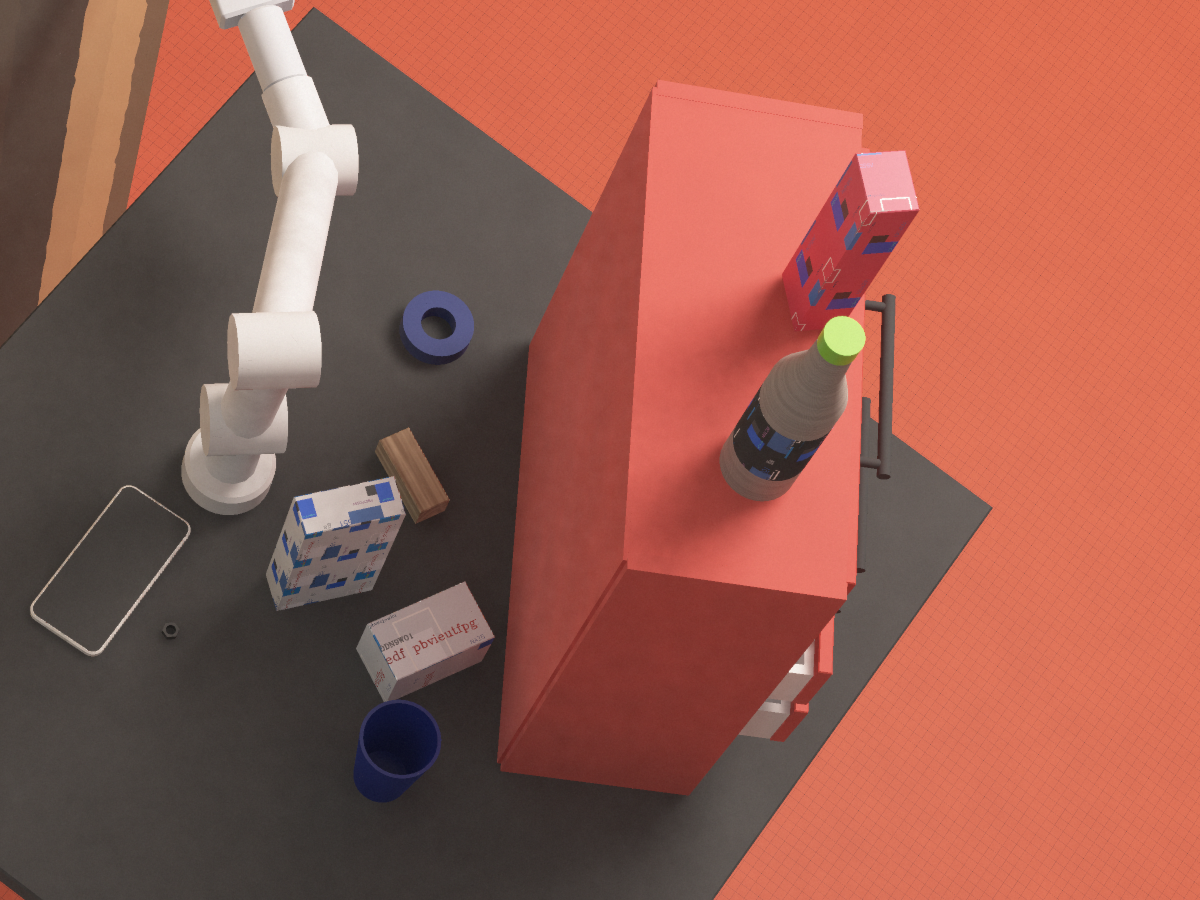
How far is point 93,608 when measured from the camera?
2920mm

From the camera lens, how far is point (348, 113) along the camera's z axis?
10.407 feet

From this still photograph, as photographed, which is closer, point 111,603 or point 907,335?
point 111,603

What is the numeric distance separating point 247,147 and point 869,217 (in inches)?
34.05

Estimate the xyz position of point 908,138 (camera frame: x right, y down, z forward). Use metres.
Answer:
(0.398, -0.402, 4.412)

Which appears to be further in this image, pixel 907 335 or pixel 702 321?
pixel 907 335

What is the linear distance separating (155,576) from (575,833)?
16.68 inches

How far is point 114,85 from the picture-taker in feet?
11.201

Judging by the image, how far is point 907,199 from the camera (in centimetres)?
245.5

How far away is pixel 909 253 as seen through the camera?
434.5 centimetres

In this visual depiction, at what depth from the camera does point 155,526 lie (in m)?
2.962

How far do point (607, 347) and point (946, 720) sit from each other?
1.503 meters

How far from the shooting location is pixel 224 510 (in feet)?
9.762

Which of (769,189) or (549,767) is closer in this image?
(769,189)

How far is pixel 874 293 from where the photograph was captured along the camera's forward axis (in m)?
4.311

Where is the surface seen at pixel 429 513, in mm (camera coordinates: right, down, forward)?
(-150, 56, 3018)

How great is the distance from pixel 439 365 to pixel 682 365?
0.541 m
